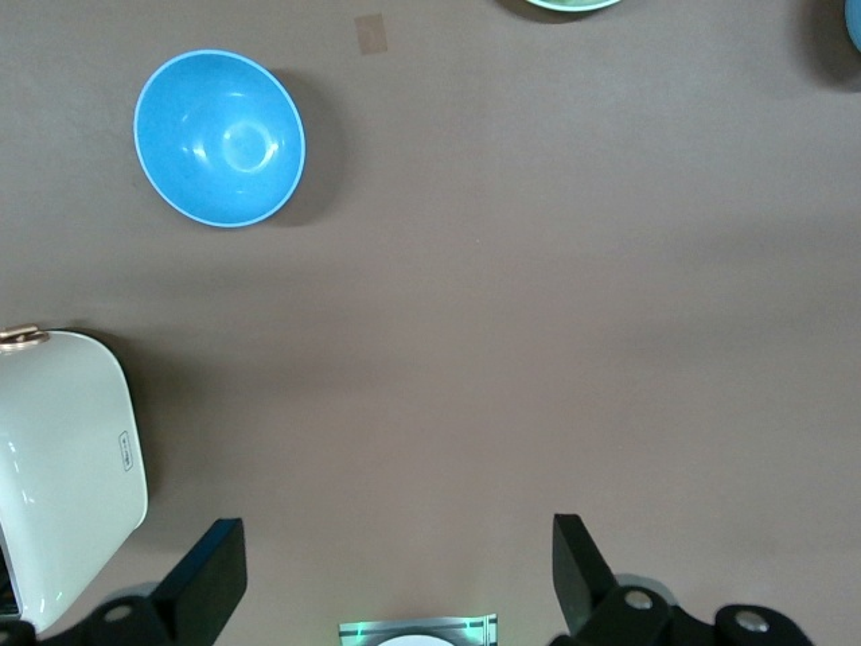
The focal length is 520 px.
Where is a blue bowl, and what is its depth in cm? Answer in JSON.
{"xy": [219, 135], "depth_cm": 45.9}
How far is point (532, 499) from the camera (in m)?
0.590
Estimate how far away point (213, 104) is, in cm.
44.6
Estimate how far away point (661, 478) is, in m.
0.588
